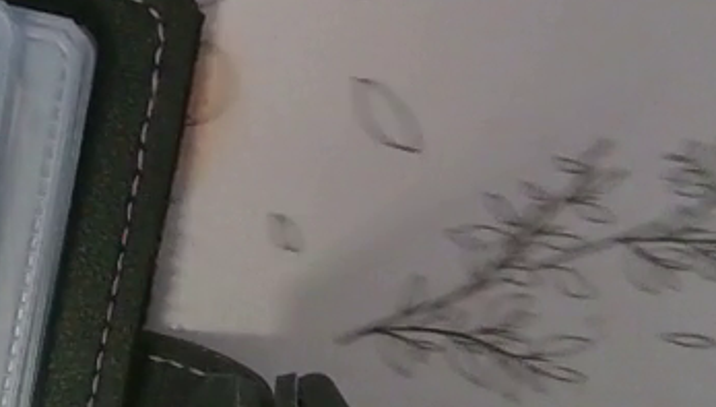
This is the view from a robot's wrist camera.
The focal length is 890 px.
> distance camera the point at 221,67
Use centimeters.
About 9.8 cm.
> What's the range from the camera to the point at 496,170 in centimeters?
The camera is 10.1 cm from the point at 496,170.
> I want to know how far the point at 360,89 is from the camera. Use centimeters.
The depth is 9.9 cm.
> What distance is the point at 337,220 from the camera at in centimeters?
It's roughly 10.2 cm from the lens.
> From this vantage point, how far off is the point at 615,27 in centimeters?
About 9.7 cm.
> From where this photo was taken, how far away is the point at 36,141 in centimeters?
Roughly 9.7 cm.
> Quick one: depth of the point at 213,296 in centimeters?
The camera is 10.5 cm from the point at 213,296.
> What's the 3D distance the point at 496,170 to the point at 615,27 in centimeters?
About 2.0 cm apart.
